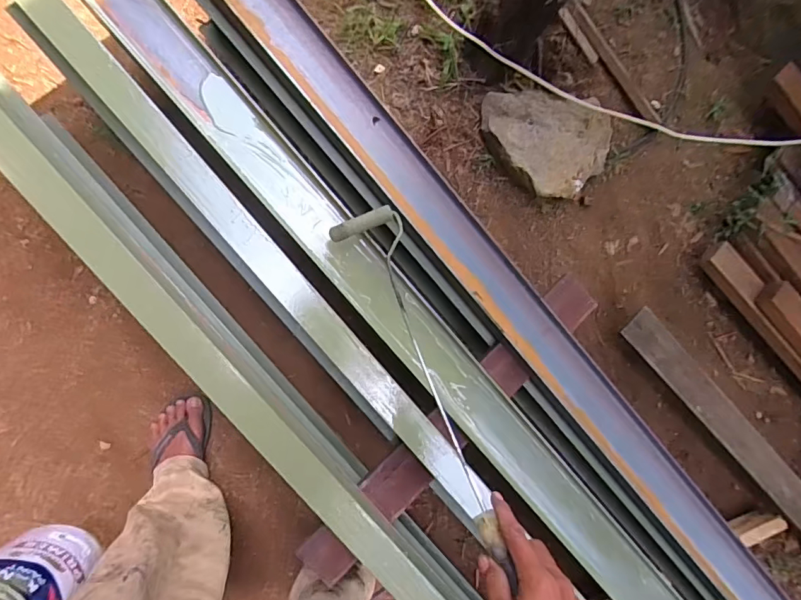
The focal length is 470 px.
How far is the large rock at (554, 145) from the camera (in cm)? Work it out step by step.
Opposite edges: (480, 133), (612, 133)
Actual span ≈ 30.6 cm
Span in pixels = 612 − 480 = 132 px
Distance = focal length × actual span / span in pixels = 470 × 30.6 / 132 = 109.0 cm
